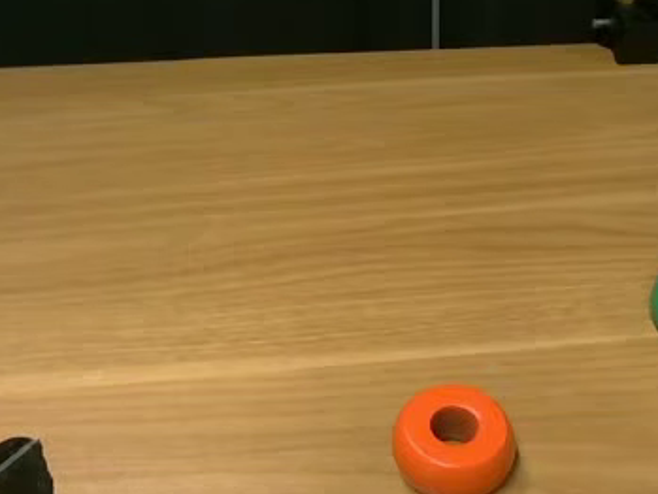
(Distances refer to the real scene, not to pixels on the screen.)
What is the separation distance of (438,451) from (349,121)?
290mm

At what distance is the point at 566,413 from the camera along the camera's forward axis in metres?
0.284

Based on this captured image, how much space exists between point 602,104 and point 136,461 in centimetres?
38.9

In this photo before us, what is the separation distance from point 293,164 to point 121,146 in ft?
0.373

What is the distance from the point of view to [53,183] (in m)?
0.444

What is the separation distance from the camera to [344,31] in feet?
2.275

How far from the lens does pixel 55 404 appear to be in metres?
0.304

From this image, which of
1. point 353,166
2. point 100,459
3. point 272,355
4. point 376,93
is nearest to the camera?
point 100,459

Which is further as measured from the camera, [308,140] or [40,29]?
[40,29]

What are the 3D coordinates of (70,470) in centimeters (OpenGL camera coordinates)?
(-9.3, -8.0, -27.8)

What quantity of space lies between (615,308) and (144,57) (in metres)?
0.521

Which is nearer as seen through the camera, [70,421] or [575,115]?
[70,421]

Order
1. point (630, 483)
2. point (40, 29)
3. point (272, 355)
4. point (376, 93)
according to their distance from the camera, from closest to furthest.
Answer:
point (630, 483) → point (272, 355) → point (376, 93) → point (40, 29)

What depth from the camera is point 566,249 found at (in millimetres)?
370

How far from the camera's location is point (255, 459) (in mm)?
276

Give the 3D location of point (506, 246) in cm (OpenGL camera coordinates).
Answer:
(9.2, 0.1, -37.5)

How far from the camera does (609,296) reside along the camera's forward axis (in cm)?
33.9

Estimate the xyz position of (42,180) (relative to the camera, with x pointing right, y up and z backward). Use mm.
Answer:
(-168, 40, -448)

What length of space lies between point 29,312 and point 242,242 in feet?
0.343

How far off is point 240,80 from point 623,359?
1.184 ft

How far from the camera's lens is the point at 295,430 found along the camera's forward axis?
0.287 m

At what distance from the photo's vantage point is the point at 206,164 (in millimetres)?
456

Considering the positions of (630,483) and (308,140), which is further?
(308,140)
